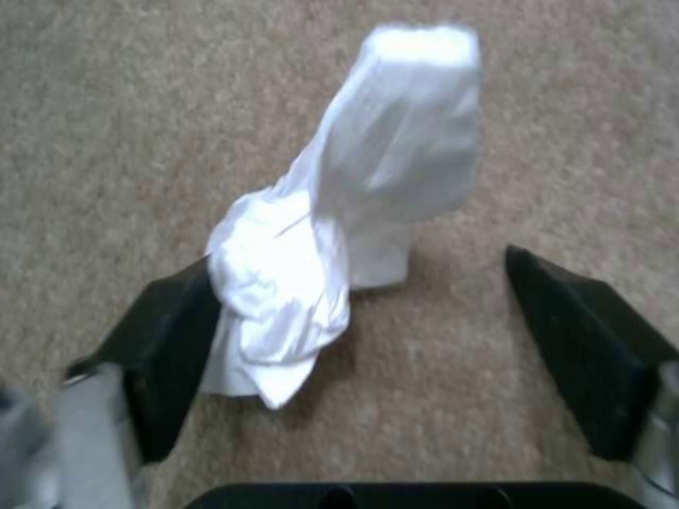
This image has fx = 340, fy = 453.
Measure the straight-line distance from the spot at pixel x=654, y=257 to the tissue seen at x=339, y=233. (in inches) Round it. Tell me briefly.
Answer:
Straight line: 5 in.
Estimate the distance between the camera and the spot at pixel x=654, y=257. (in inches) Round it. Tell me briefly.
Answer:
About 5 in.
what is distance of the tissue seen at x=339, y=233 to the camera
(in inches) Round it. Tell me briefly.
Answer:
4 in or so.
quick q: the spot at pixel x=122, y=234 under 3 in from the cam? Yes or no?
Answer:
no
